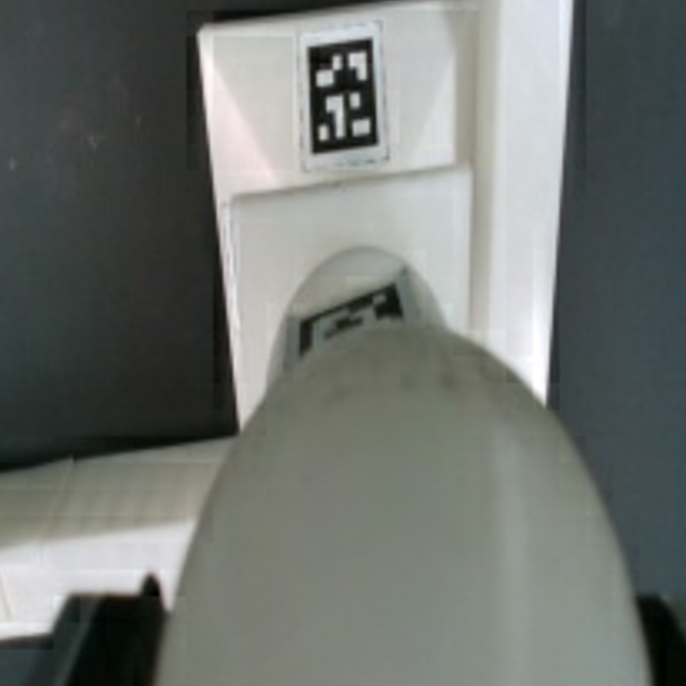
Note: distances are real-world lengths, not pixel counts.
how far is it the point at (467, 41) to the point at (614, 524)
Somewhere around 0.138 m.

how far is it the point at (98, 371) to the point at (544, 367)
Somewhere around 0.158 m.

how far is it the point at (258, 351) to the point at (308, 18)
Somewhere around 0.067 m.

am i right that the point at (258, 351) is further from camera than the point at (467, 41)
no

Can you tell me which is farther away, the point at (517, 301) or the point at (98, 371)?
The point at (98, 371), I'd say.

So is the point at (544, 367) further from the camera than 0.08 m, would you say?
yes

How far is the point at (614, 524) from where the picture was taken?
0.224 m, roughly.

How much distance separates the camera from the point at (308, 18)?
Estimated at 0.162 m.

